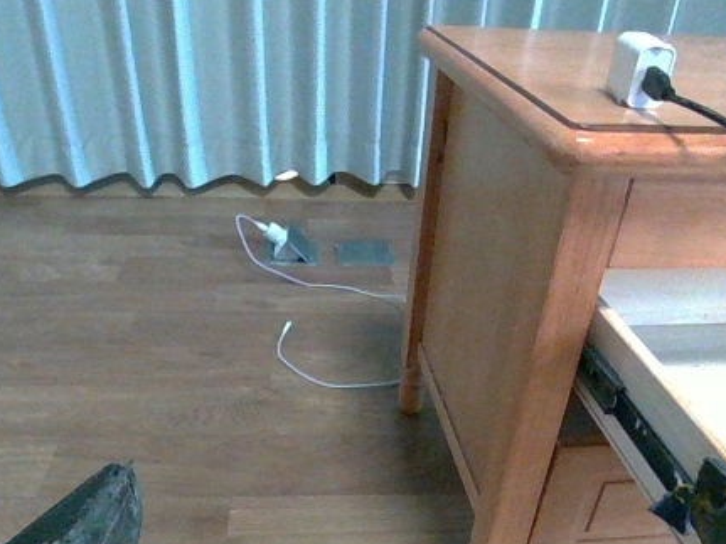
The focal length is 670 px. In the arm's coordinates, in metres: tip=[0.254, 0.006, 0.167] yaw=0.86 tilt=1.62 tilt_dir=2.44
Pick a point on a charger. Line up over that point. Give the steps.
Charger: at (639, 69)
Going straight down, the gripper lands: below the image
Error right in the image ≈ 0.171 m
Error up in the image ≈ 0.358 m
Image right, in the arm's axes = (cos(yaw), sin(yaw)) = (cos(0.86), sin(0.86)) = (0.652, 0.758)
Image up, in the arm's axes = (-sin(yaw), cos(yaw)) = (-0.758, 0.652)
Move = error right · image right + error up · image up = 0.171 · (0.652, 0.758) + 0.358 · (-0.758, 0.652) = (-0.160, 0.363) m
Goal = tip + move = (0.254, 0.006) + (-0.160, 0.363) = (0.094, 0.369) m
Length of the move = √((-0.160)² + 0.363²) = 0.397 m
Already lined up (within 0.02 m)? 0.397 ≥ 0.02, so no
